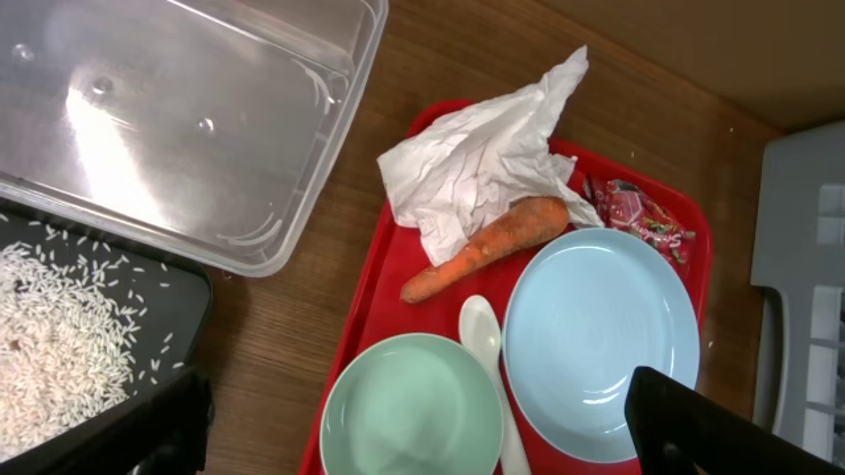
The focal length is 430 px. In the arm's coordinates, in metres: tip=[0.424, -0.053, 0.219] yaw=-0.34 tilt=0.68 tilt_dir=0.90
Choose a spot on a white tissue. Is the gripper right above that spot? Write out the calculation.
White tissue: at (477, 164)
Where the gripper would land: (344, 339)
Gap right in the image ≈ 0.094 m
Gap up in the image ≈ 0.132 m
Image right, in the arm's axes = (cos(yaw), sin(yaw)) = (cos(-0.34), sin(-0.34)) = (0.943, -0.333)
Image up, in the arm's axes = (-sin(yaw), cos(yaw)) = (0.333, 0.943)
Move = gap right × image right + gap up × image up = 0.094 × (0.943, -0.333) + 0.132 × (0.333, 0.943) = (0.133, 0.093) m
New position = tip + move = (0.424, -0.053) + (0.133, 0.093) = (0.557, 0.040) m
Length of the move = √(0.133² + 0.093²) = 0.162 m
Lined up (within 0.02 m)? 0.162 ≥ 0.02, so no
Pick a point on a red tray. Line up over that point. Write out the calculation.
Red tray: at (383, 317)
Where the gripper would land: (344, 339)
Gap right in the image ≈ 0.029 m
Gap up in the image ≈ 0.015 m
Image right, in the arm's axes = (cos(yaw), sin(yaw)) = (cos(-0.34), sin(-0.34)) = (0.943, -0.333)
Image up, in the arm's axes = (-sin(yaw), cos(yaw)) = (0.333, 0.943)
Move = gap right × image right + gap up × image up = 0.029 × (0.943, -0.333) + 0.015 × (0.333, 0.943) = (0.032, 0.004) m
New position = tip + move = (0.424, -0.053) + (0.032, 0.004) = (0.456, -0.049) m
Length of the move = √(0.032² + 0.004²) = 0.032 m
Lined up before moving (within 0.02 m)? 0.032 ≥ 0.02, so no
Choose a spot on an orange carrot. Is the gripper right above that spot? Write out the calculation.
Orange carrot: at (532, 223)
Where the gripper would land: (344, 339)
Gap right in the image ≈ 0.134 m
Gap up in the image ≈ 0.086 m
Image right, in the arm's axes = (cos(yaw), sin(yaw)) = (cos(-0.34), sin(-0.34)) = (0.943, -0.333)
Image up, in the arm's axes = (-sin(yaw), cos(yaw)) = (0.333, 0.943)
Move = gap right × image right + gap up × image up = 0.134 × (0.943, -0.333) + 0.086 × (0.333, 0.943) = (0.155, 0.036) m
New position = tip + move = (0.424, -0.053) + (0.155, 0.036) = (0.579, -0.017) m
Length of the move = √(0.155² + 0.036²) = 0.159 m
Lined up (within 0.02 m)? 0.159 ≥ 0.02, so no
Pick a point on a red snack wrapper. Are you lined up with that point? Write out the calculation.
Red snack wrapper: at (631, 213)
Where the gripper would land: (344, 339)
Gap right in the image ≈ 0.249 m
Gap up in the image ≈ 0.108 m
Image right, in the arm's axes = (cos(yaw), sin(yaw)) = (cos(-0.34), sin(-0.34)) = (0.943, -0.333)
Image up, in the arm's axes = (-sin(yaw), cos(yaw)) = (0.333, 0.943)
Move = gap right × image right + gap up × image up = 0.249 × (0.943, -0.333) + 0.108 × (0.333, 0.943) = (0.271, 0.019) m
New position = tip + move = (0.424, -0.053) + (0.271, 0.019) = (0.695, -0.034) m
Length of the move = √(0.271² + 0.019²) = 0.272 m
Lined up (within 0.02 m)? 0.272 ≥ 0.02, so no
